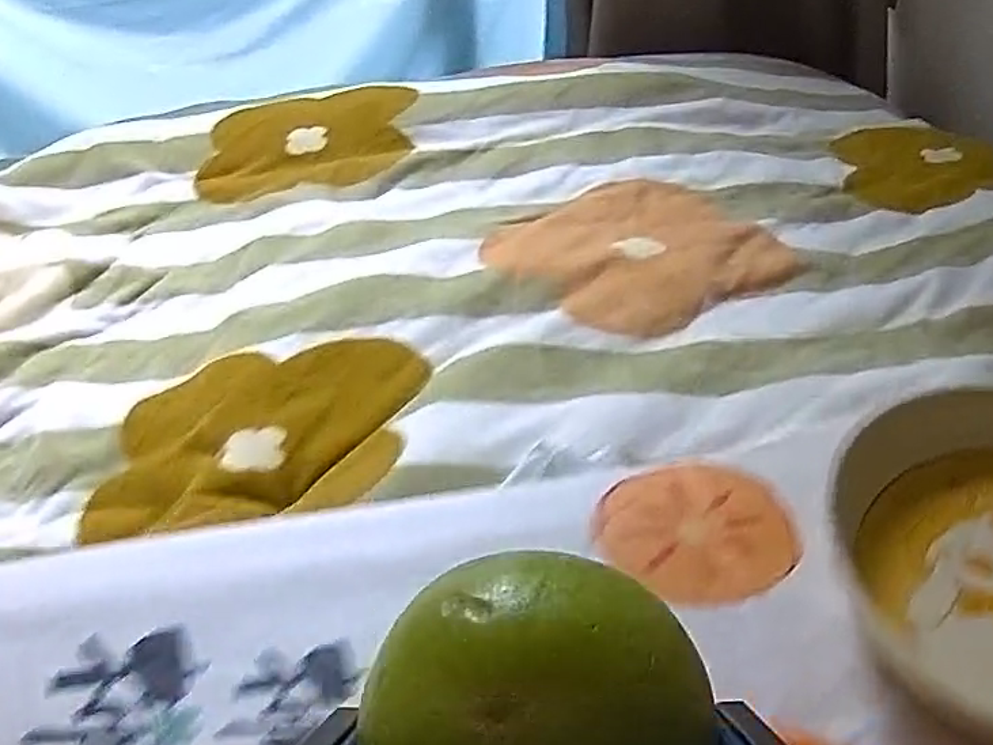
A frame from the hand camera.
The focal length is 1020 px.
If you stood behind the lens, would the green citrus fruit at column 541, row 719 be on your right compared to the orange at column 707, row 534?
no

Turn this picture upside down. Is the green citrus fruit at column 541, row 719 then on the right or left of the orange at column 707, row 534?
right

